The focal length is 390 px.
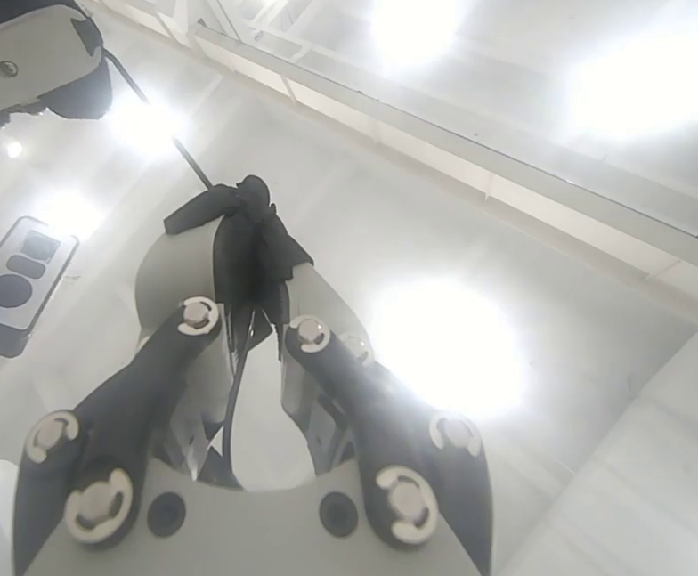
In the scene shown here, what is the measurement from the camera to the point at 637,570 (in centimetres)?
208.0

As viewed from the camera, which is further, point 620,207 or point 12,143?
point 12,143

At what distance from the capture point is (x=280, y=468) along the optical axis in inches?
119.53

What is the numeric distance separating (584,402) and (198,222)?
282.7cm

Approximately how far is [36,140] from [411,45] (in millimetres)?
4564

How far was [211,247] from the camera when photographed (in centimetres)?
11.2

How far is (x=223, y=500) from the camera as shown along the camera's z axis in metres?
0.07

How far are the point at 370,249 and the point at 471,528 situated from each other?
312.6 cm

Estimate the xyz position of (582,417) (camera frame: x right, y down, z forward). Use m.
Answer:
(1.168, 0.641, 2.557)

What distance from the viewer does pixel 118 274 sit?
364.0 centimetres

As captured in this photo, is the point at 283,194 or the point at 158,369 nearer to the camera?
the point at 158,369

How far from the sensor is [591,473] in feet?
7.64

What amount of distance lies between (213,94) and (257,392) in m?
2.97

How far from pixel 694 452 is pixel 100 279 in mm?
4293

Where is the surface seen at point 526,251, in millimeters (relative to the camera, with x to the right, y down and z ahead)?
(1099, -280, 2904)

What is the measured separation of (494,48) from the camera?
112.11 inches

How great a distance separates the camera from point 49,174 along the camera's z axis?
4.03 metres

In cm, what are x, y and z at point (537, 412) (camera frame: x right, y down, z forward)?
(97.9, 64.7, 262.2)

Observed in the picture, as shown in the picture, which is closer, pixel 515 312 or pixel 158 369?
pixel 158 369

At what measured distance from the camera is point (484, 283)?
2.94m

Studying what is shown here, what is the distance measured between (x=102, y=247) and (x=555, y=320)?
3.96 m

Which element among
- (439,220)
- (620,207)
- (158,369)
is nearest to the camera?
(158,369)

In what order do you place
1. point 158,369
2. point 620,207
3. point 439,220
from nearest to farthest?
point 158,369
point 620,207
point 439,220
